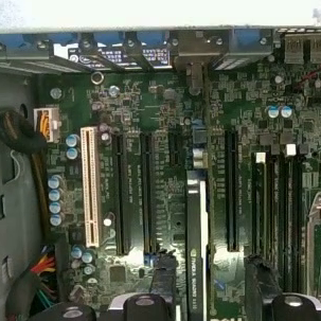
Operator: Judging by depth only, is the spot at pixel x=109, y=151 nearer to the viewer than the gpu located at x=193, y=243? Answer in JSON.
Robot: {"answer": false}
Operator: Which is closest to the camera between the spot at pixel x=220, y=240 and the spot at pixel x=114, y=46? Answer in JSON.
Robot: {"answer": "spot at pixel x=114, y=46"}
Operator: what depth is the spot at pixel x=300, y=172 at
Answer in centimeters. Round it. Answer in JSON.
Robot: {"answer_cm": 30}
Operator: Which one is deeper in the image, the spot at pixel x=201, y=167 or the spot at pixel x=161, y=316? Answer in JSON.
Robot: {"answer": "spot at pixel x=201, y=167"}
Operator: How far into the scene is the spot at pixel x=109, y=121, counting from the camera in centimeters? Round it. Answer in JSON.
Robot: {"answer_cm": 31}
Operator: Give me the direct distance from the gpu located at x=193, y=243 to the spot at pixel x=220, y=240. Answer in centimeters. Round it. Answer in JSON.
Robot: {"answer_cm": 8}
